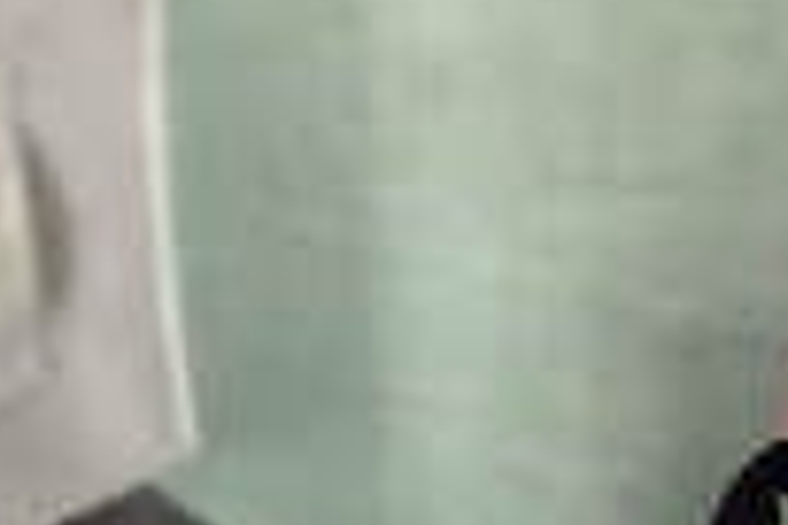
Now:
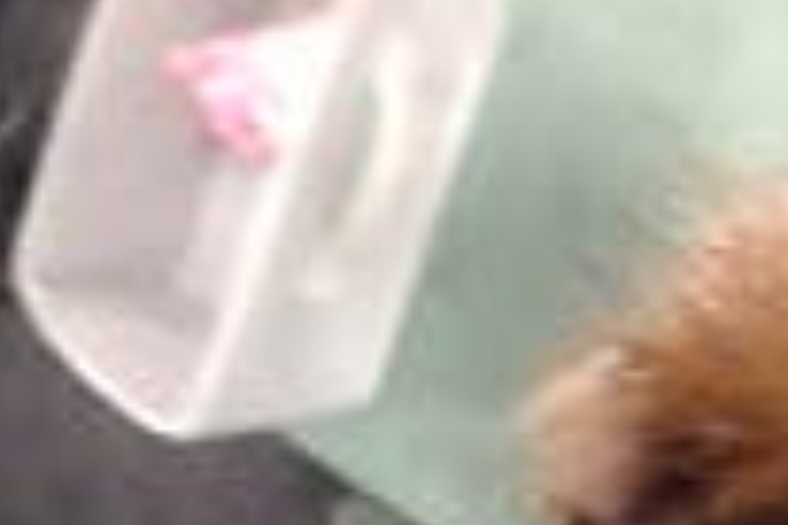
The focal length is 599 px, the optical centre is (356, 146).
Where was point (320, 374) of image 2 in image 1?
[97, 470]
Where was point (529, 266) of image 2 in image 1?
[279, 285]
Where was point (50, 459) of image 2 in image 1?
hidden
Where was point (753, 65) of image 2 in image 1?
out of view
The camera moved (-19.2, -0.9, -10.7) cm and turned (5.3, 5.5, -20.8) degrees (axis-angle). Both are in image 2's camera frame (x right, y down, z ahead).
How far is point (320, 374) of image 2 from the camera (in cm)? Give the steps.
Match in image 1: (97, 470)
Lens distortion: too large to triangulate
Depth ≈ 34.7 cm
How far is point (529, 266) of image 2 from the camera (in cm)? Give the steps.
Match in image 1: (279, 285)
Lens distortion: small
Without the rotation = (279, 285) rotated by (-5.3, -5.5, 20.8) degrees = (161, 298)
Disparity in x = 161 - 529 = -368 px
Pixels from centre = 161 - 356 = -195 px
Depth = (focal length · move right - pixels from centre · move ahead) / disparity = (599 · (-19.2) - (-195) · (-10.7)) / (-368) = (-11500.8 - 2086.5) / (-368) = -13587.3 / (-368) = 36.9 cm
